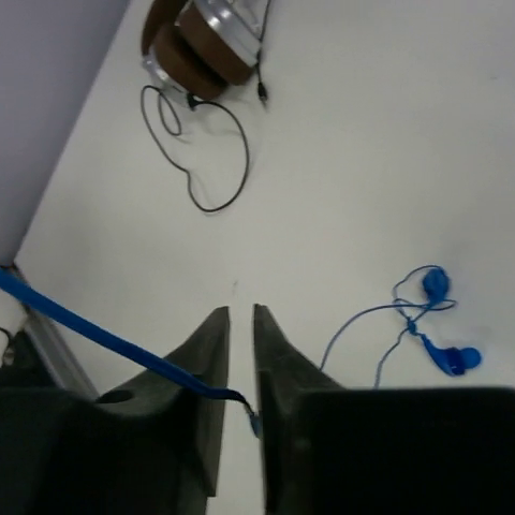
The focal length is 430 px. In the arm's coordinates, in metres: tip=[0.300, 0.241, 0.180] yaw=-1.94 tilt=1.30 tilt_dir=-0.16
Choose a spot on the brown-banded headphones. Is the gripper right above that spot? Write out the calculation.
Brown-banded headphones: at (201, 48)
Where the gripper would land: (400, 357)
Gap right in the image: about -0.113 m
Gap up in the image: about 0.265 m
Image right, in the arm's axes = (cos(yaw), sin(yaw)) = (cos(-1.94), sin(-1.94)) = (-0.361, -0.933)
Image up, in the arm's axes = (-sin(yaw), cos(yaw)) = (0.933, -0.361)
Move = gap right * image right + gap up * image up = -0.113 * (-0.361, -0.933) + 0.265 * (0.933, -0.361) = (0.288, 0.010) m
Target = tip + move = (0.300, 0.241) + (0.288, 0.010) = (0.588, 0.251) m
Distance to move = sqrt(0.288^2 + 0.010^2) = 0.288 m
Lined up (within 0.02 m)? 0.288 >= 0.02, so no
